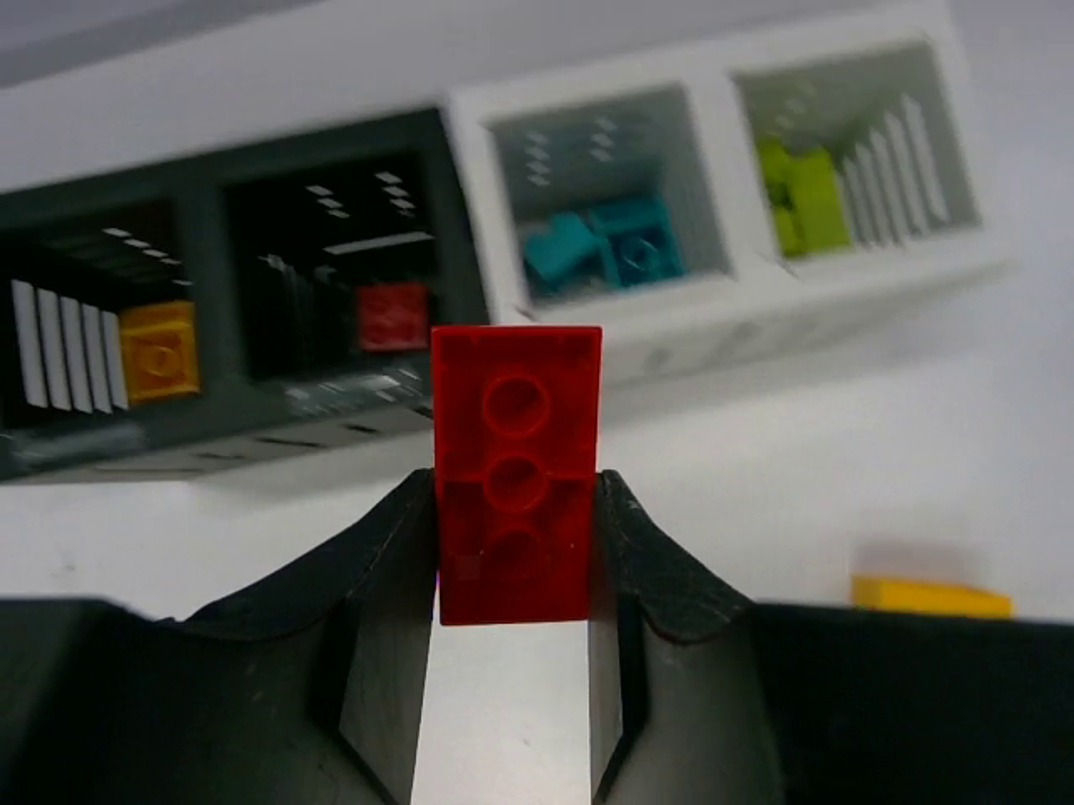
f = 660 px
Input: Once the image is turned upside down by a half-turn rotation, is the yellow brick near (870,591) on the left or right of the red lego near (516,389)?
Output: left
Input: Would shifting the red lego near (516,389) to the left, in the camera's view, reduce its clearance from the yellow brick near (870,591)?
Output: no
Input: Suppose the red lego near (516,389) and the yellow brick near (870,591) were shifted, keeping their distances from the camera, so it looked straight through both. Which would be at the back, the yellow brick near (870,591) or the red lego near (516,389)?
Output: the yellow brick
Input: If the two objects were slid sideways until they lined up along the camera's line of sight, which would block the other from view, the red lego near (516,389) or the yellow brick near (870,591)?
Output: the red lego
